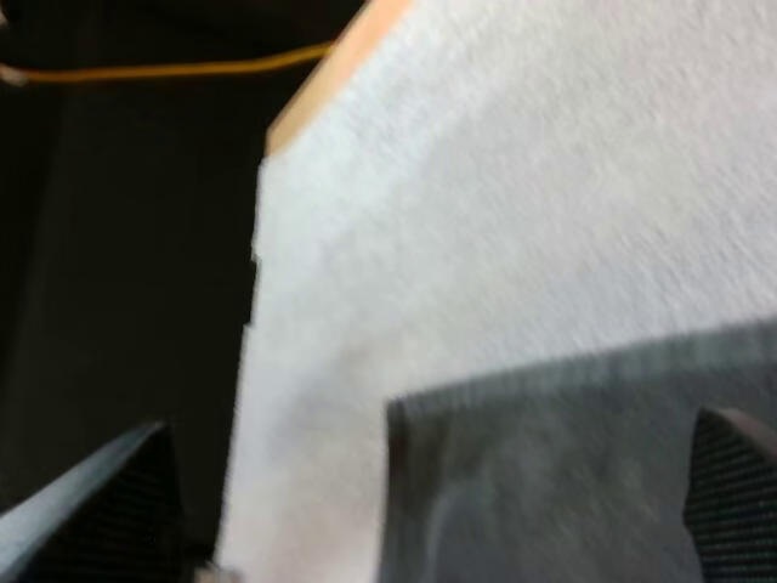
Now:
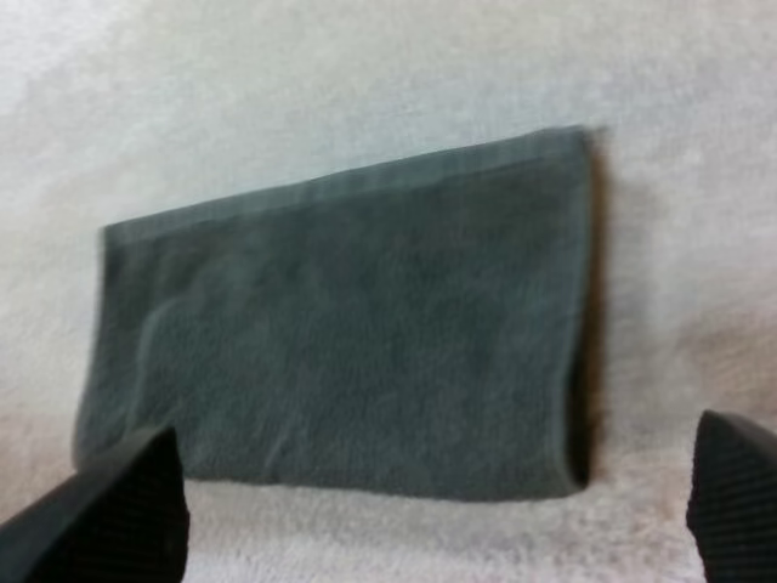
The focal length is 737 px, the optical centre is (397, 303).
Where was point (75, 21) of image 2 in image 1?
[361, 185]
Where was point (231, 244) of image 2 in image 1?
[521, 424]
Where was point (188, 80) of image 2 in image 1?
[466, 236]
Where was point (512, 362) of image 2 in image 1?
out of view
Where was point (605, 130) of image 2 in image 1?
out of view
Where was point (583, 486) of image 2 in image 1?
out of view
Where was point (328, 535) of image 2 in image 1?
out of view
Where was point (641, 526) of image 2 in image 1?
out of view
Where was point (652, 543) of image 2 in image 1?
out of view
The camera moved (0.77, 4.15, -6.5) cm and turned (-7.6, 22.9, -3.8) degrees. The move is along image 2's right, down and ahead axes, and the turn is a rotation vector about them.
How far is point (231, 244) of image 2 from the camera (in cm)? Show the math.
Match in image 1: (521, 424)
Lens distortion: small
Corrected for the turn = (521, 424) rotated by (7.6, -22.9, 3.8) degrees = (217, 323)
Parallax in y = 323 - 244 = 79 px
Pixels from centre = 323 - 303 = 20 px
Depth = (focal length * move down - pixels from centre * move ahead) / parallax = (737 * 4.15 - 20 * (-6.5)) / 79 = (3058.55 - (-130)) / 79 = 3188.55 / 79 = 40.4 cm
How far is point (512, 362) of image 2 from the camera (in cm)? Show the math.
Match in image 1: out of view, so can't triangulate
Depth by eye ≈ 29.4 cm
